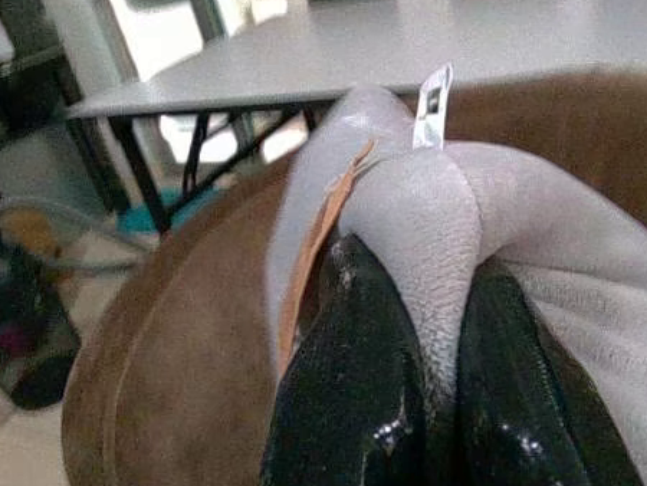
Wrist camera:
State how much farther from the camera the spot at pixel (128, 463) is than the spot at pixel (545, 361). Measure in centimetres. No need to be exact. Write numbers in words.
forty-six centimetres
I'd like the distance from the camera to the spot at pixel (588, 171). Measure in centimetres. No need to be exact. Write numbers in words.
forty-eight centimetres
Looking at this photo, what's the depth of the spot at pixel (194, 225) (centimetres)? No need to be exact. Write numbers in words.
fifty-nine centimetres
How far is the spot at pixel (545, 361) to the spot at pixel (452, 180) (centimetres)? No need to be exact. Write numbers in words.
three centimetres
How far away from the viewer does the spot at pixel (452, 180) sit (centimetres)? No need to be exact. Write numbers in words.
eight centimetres
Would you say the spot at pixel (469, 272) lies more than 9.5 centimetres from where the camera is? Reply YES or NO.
NO
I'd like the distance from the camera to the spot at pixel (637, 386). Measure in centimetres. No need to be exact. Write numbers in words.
ten centimetres
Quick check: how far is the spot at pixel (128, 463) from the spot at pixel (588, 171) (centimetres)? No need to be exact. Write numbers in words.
forty-seven centimetres
